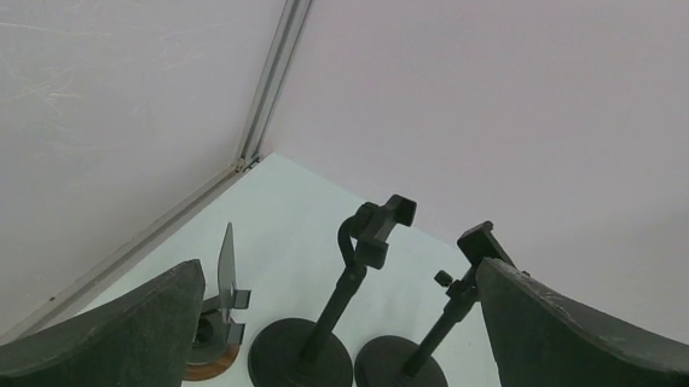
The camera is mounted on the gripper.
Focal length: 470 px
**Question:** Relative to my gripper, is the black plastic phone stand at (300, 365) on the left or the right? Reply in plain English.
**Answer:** Left, judging by the image.

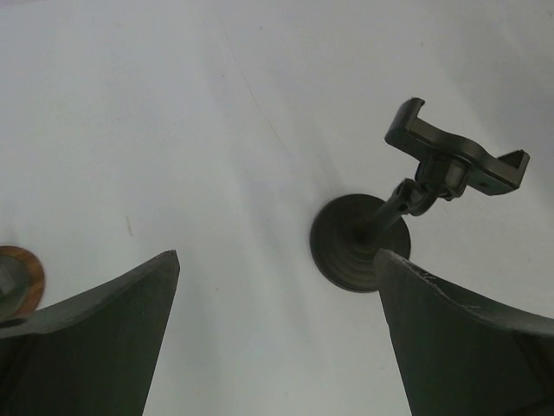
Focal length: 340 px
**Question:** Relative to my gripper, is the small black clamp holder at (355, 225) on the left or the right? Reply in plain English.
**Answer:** Right, judging by the image.

